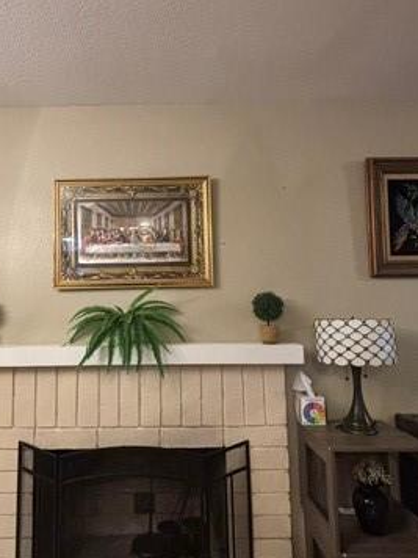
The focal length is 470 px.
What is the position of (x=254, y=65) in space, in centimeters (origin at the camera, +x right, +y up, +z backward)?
(19, 97, -211)

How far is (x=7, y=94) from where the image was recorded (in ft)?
7.26

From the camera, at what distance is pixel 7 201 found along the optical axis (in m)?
2.31

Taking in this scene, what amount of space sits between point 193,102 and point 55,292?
1224mm

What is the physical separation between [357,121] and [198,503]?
2.03m

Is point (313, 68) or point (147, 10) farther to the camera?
point (313, 68)

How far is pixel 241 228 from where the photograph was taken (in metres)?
2.44

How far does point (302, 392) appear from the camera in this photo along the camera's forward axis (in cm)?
230

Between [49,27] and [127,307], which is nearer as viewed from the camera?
[49,27]

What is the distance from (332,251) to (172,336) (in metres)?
0.92

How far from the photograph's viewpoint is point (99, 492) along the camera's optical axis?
2053mm

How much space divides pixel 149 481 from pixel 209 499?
10.5 inches

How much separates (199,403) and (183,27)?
1.65 meters

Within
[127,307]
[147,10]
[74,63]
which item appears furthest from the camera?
[127,307]

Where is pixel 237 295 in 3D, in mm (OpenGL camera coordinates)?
(129, -79, -2413)

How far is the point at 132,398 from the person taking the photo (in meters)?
2.25

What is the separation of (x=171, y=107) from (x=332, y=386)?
1645 mm

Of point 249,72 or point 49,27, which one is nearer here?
point 49,27

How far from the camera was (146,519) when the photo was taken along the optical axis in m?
2.09

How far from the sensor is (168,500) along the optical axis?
2.08m

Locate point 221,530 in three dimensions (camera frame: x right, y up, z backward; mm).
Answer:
(41, -1110, -2140)

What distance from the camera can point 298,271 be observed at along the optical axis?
246 centimetres

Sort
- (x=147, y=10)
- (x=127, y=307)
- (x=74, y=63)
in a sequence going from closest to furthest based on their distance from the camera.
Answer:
(x=147, y=10)
(x=74, y=63)
(x=127, y=307)
